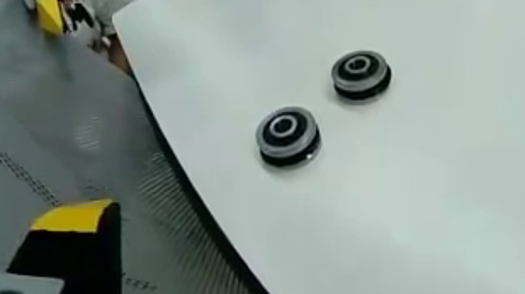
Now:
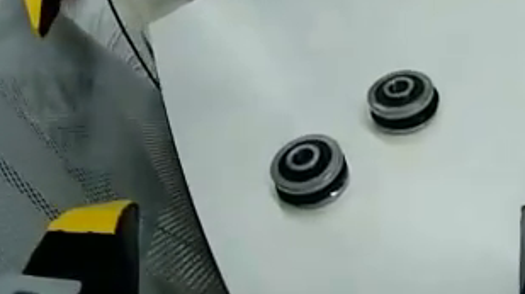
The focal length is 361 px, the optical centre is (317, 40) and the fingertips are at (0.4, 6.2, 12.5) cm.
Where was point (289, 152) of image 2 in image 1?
[271, 121]
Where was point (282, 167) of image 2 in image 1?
[266, 134]
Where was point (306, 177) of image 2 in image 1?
[286, 143]
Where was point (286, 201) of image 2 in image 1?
[269, 162]
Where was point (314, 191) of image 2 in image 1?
[293, 154]
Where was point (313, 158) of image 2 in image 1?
[291, 127]
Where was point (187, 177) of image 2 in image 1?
[175, 151]
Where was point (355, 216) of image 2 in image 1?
[331, 178]
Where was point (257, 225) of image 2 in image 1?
[247, 186]
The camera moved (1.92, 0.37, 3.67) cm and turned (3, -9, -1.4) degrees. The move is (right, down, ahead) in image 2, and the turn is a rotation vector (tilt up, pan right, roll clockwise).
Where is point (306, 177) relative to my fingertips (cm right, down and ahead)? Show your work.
Same point in image 1: (286, 143)
Lens distortion: small
Without the rotation = (286, 143) rotated by (-3, 9, 1.4) degrees = (340, 163)
Shift in x = 340 − 306 = 34 px
Pixels from centre = 340 − 317 = 23 px
Depth = (focal length × move right − pixels from centre × move ahead) / shift = (361 × 1.92 − 23 × 3.67) / 34 = (693.12 − 84.41) / 34 = 608.71 / 34 = 17.9 cm
Right of the camera ≈ -0.5 cm
Down from the camera ≈ 7.1 cm
From the fingertips = (right, down, depth) − fingertips = (-0.5, 7.1, 17.9) − (0.4, 6.2, 12.5) = (-0.9, 0.9, 5.4) cm
If I closed now, would that point be between the fingertips? no
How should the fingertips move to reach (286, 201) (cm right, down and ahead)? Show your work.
Same point in image 1: (269, 162)
Lens distortion: significant, but it mostly cancels in the depth
Without the rotation = (269, 162) rotated by (-3, 9, 1.4) degrees = (322, 182)
Shift in x = 322 − 286 = 36 px
Pixels from centre = 322 − 317 = 5 px
Depth = (focal length × move right − pixels from centre × move ahead) / shift = (361 × 1.92 − 5 × 3.67) / 36 = (693.12 − 18.35) / 36 = 674.77 / 36 = 18.7 cm
Right of the camera ≈ -1.7 cm
Down from the camera ≈ 9.0 cm
From the fingertips = (right, down, depth) − fingertips = (-1.7, 9.0, 18.7) − (0.4, 6.2, 12.5) = (-2.1, 2.8, 6.2) cm
If I closed now, would that point be between the fingertips? no
